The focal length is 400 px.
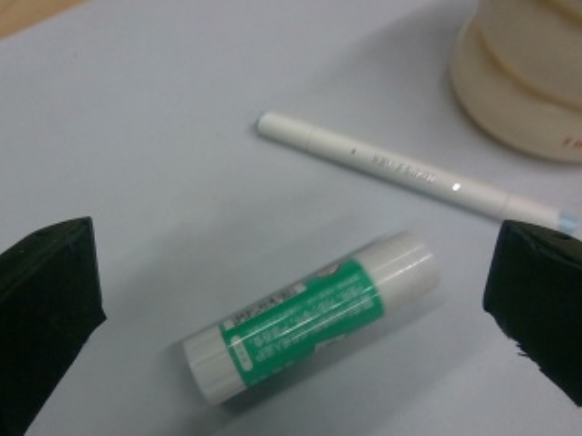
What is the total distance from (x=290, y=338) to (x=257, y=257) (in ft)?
0.157

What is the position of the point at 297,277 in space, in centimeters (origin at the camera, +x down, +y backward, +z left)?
(2.6, -17.2, -0.2)

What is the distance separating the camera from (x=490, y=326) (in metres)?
0.164

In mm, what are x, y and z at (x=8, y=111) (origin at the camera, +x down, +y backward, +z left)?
(-62, -214, 164)

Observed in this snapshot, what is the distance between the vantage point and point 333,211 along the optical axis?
18.7 cm

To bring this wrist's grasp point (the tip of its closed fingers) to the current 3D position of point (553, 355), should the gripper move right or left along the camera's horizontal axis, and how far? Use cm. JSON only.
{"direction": "right", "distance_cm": 4.9}

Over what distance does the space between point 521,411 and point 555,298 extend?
100 millimetres

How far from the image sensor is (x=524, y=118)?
7.14 inches

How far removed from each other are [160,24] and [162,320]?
0.189m

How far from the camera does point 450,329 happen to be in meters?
0.163

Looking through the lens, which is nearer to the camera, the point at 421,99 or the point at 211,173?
the point at 211,173

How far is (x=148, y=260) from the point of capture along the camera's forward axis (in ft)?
0.573

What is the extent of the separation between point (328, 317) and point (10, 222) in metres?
0.161

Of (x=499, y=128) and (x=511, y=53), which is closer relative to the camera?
(x=511, y=53)

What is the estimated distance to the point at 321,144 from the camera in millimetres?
192

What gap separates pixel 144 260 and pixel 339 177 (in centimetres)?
10.0

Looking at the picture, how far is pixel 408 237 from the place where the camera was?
0.511 feet

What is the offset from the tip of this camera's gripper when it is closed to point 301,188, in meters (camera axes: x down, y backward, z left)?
(-0.022, -0.078, -0.005)

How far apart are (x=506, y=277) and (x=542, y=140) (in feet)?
0.412

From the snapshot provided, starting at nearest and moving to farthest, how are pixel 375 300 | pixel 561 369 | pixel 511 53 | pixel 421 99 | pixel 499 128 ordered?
pixel 561 369, pixel 375 300, pixel 511 53, pixel 499 128, pixel 421 99

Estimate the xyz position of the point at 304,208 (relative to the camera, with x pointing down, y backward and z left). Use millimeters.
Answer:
(-5, -187, -6)

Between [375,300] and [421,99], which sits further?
[421,99]

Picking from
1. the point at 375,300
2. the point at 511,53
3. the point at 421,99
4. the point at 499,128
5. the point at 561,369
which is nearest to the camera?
the point at 561,369

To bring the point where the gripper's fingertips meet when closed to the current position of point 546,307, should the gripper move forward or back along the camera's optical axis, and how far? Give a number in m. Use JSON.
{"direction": "back", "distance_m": 0.037}

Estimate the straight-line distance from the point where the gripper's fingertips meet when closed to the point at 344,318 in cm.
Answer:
4.5

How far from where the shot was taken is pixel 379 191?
0.191 metres

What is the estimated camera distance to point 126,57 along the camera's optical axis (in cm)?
23.2
